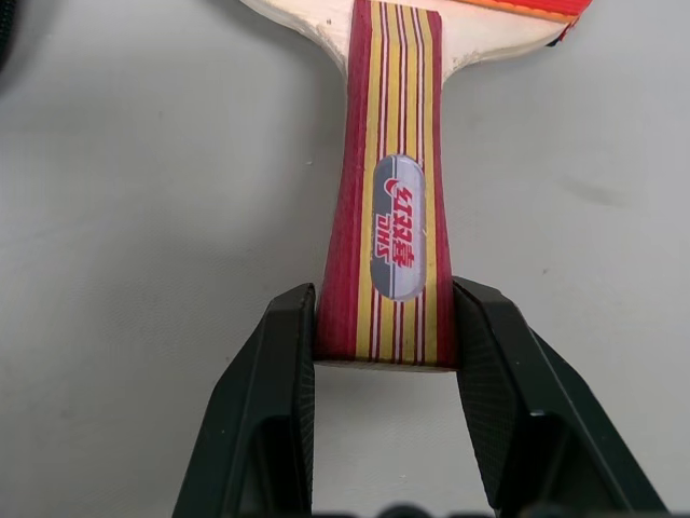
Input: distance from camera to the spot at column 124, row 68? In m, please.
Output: 0.138 metres.
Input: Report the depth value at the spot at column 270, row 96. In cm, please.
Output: 14.2 centimetres.
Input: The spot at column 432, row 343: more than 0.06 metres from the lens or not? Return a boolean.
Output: True
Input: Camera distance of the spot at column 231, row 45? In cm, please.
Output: 14.4 centimetres.
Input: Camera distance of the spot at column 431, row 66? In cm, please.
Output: 11.0 centimetres.
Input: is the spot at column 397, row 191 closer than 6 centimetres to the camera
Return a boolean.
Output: False
